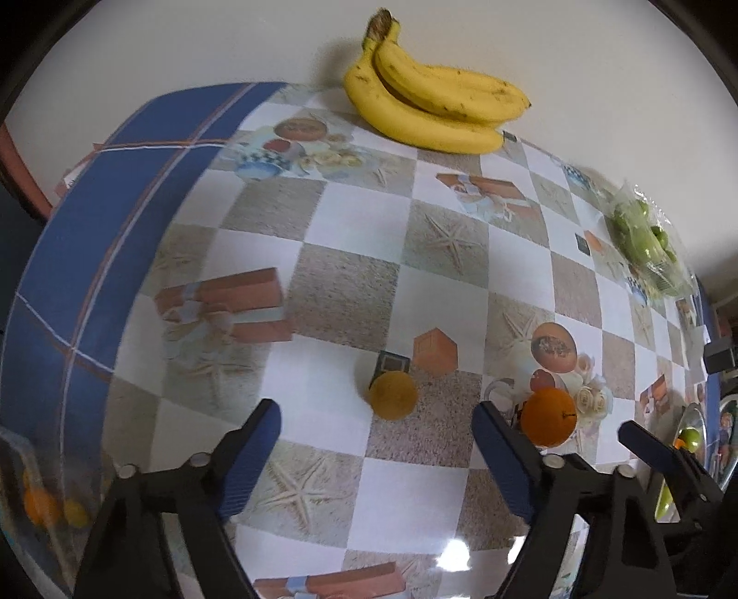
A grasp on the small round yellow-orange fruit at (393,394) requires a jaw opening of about 2.6 cm.
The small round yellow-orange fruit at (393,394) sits 14.1 cm from the camera.
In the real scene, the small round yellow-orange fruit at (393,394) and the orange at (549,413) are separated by 9.8 cm, point to point.
